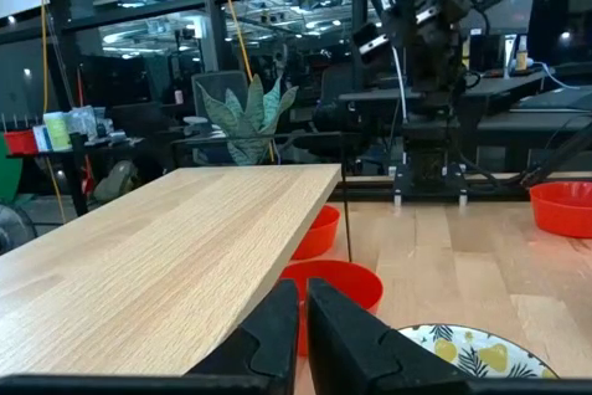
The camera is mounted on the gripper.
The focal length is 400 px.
The sideways and vertical offset from the gripper's axis to the patterned bowl at <478, 352> is 14.6 cm right and 13.0 cm down.
